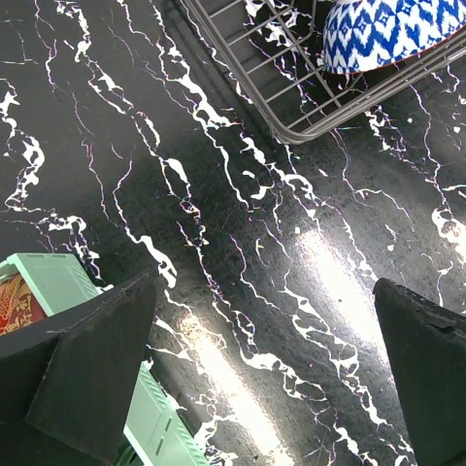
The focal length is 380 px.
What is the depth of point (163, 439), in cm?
27.8
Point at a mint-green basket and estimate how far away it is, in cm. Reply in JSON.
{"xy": [61, 285], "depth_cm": 27.3}
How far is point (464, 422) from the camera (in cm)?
8.4
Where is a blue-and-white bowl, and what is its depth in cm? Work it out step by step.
Location: (370, 34)
Edge pixels: (323, 36), (448, 36)
Apparent span = 448 - 323 = 125 px
Actual span ≈ 9.2 cm
Depth = focal length · actual span / apparent span = 380 · 9.2 / 125 = 28.0 cm
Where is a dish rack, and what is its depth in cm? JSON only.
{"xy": [282, 75], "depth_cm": 35.7}
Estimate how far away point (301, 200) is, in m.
0.352
